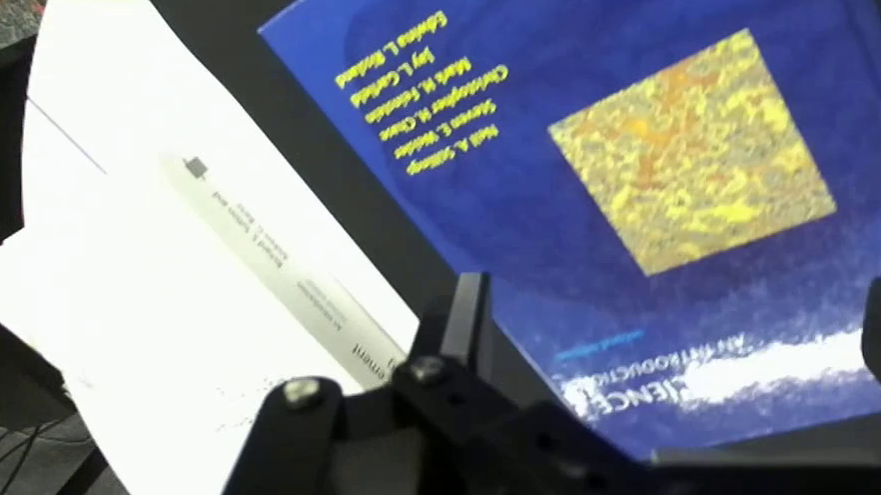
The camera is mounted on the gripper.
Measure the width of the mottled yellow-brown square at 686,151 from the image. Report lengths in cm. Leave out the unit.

7.3

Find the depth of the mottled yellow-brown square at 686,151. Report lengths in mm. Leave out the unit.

235

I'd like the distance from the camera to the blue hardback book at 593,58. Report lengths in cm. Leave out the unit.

22.3

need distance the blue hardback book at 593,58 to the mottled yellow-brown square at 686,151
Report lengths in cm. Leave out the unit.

4.6

